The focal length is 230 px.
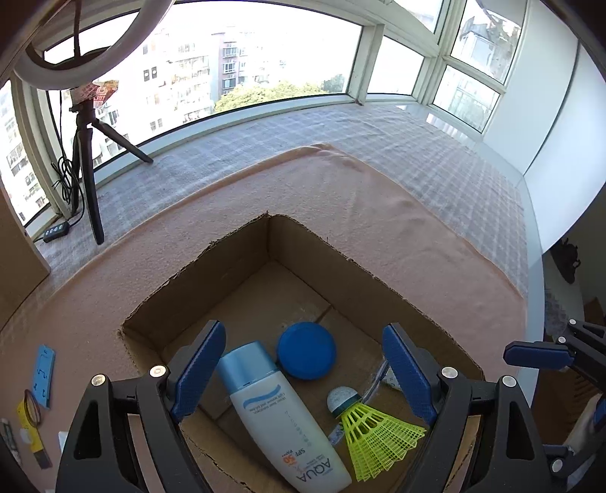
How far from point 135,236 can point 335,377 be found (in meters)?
0.284

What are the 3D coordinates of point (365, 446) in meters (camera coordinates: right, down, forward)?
(0.044, 0.133, 0.121)

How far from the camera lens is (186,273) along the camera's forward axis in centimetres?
16.0

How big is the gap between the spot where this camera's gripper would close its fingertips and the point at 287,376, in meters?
0.081

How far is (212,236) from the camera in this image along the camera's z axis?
0.259 meters

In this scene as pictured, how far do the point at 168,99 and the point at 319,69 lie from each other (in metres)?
0.452

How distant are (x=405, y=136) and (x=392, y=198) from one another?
374mm

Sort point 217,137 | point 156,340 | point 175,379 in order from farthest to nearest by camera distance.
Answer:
point 217,137, point 156,340, point 175,379

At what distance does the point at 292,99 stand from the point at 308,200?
44.4 cm

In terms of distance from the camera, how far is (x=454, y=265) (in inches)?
11.34

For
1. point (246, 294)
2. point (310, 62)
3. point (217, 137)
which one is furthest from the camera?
point (310, 62)

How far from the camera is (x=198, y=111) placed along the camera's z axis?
0.398 metres

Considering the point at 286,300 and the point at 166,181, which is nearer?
the point at 286,300

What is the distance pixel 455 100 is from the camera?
3.115 ft

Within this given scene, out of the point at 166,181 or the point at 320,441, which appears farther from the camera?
the point at 166,181

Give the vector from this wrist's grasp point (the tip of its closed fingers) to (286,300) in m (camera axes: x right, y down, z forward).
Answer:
(-0.017, 0.005, 0.090)

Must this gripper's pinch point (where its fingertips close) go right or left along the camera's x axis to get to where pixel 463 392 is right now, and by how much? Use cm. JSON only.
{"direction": "right", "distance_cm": 5.3}

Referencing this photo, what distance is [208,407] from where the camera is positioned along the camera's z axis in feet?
0.492

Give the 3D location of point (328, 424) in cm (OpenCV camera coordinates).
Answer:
(2.1, 13.8, 15.8)

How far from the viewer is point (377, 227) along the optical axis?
305mm

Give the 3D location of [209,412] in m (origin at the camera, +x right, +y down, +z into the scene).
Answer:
(-0.077, 0.125, 0.147)

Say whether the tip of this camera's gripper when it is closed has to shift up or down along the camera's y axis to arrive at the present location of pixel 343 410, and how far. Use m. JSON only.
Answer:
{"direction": "down", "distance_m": 0.082}

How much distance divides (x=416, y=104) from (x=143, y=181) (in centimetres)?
135.6

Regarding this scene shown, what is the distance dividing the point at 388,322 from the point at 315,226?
151 mm

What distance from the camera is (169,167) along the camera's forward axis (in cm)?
33.7

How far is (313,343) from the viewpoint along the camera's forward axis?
0.607ft

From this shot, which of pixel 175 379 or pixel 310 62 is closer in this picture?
pixel 175 379
